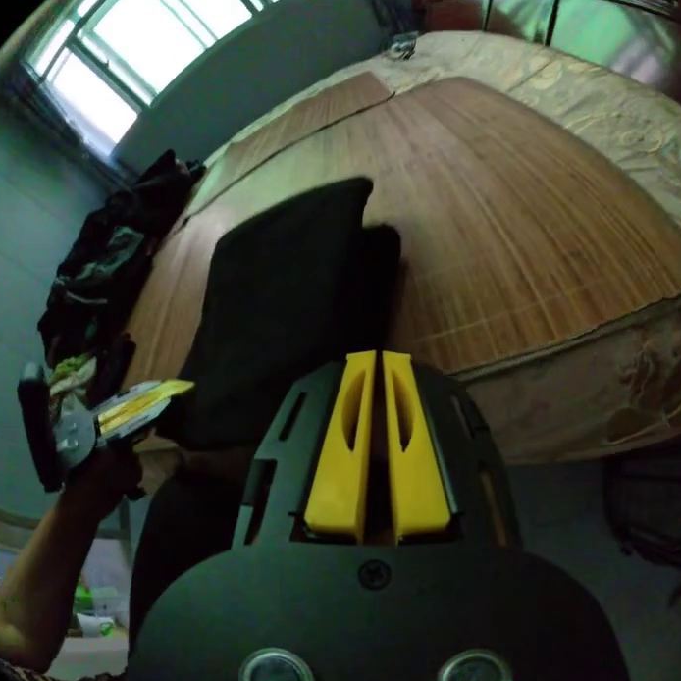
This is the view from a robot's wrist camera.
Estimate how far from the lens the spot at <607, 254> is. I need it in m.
Close to 0.152 metres.
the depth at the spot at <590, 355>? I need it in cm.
14.4 centimetres, roughly.
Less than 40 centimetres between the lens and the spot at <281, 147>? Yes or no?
no
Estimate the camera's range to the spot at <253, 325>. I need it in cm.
26.6 centimetres.
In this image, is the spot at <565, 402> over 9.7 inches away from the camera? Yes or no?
no
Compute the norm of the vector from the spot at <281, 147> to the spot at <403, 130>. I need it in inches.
16.1 inches
